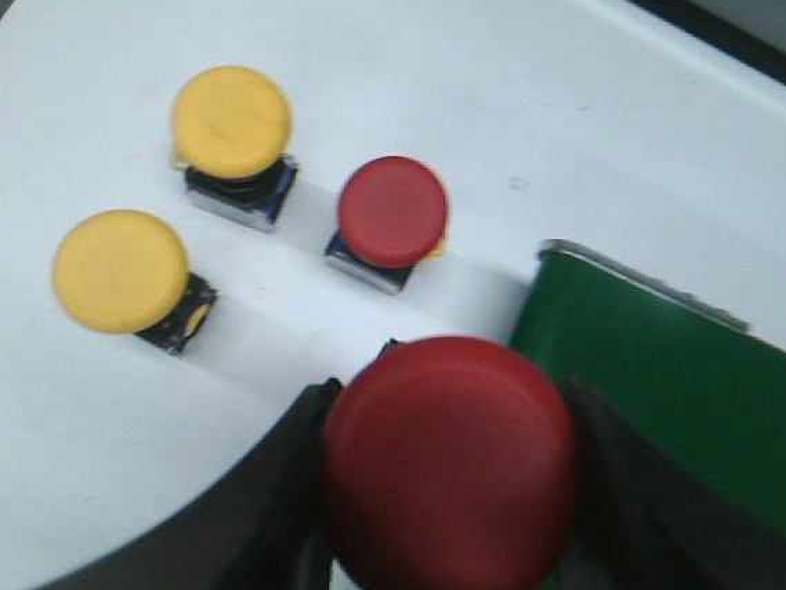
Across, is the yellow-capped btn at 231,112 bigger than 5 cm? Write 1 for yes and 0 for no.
0

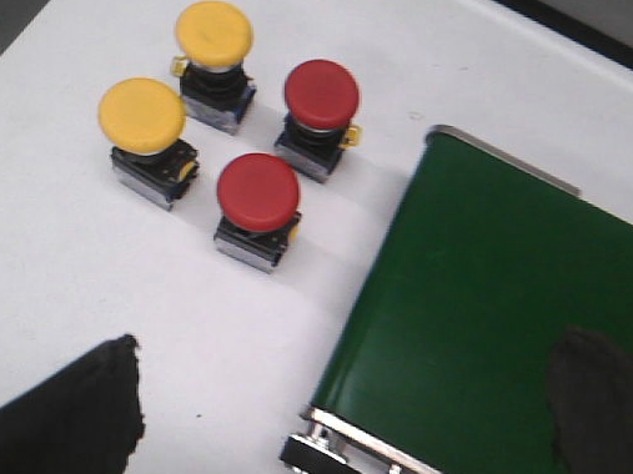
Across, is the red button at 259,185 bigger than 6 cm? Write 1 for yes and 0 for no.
0

